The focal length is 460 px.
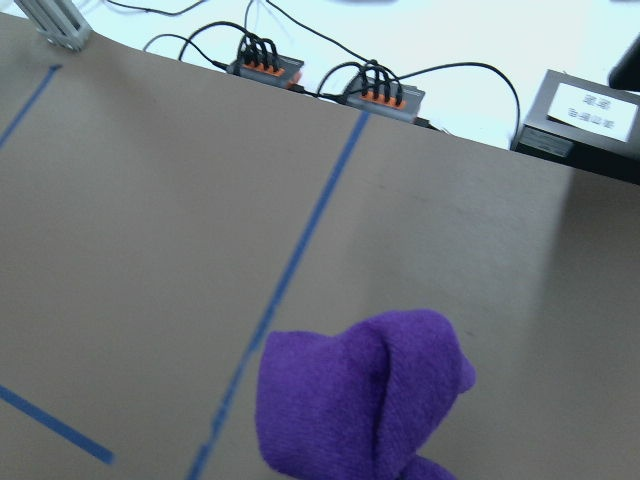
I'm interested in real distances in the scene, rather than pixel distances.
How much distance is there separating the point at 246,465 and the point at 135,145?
355 mm

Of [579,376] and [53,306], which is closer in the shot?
[579,376]

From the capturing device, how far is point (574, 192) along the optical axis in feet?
1.381

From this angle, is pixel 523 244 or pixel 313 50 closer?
pixel 523 244

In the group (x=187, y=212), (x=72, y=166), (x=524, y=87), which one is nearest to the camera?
(x=187, y=212)

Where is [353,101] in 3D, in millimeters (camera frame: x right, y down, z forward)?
(38, -164, 552)

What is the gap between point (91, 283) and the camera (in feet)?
1.515

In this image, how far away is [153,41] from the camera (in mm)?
727

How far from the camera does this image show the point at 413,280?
414 millimetres

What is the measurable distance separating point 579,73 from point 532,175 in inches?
9.48

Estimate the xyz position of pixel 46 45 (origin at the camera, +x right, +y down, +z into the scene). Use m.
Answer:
(-0.361, -0.254, 0.605)

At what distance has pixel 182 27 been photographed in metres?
0.728

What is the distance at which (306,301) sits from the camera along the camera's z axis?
1.384ft

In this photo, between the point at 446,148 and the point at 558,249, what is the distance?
140mm

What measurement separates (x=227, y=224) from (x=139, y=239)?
3.68 inches

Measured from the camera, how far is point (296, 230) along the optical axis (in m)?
0.450

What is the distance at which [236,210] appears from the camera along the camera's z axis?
0.469 m

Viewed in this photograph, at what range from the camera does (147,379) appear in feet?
1.366

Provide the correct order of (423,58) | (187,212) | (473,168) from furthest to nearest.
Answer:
(423,58), (187,212), (473,168)

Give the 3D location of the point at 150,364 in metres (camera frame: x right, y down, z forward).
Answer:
(-0.156, 0.115, 0.421)

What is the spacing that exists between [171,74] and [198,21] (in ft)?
0.754

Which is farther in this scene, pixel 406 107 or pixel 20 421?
pixel 406 107

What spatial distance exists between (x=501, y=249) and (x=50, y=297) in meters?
0.438
